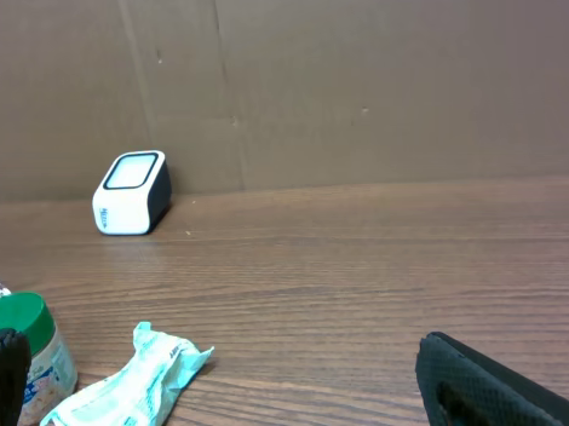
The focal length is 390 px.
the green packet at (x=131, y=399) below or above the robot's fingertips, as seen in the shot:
Below.
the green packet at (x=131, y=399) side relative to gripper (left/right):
Left.
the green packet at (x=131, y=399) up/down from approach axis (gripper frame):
Down: 168mm.
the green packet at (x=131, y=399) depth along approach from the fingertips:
122mm.
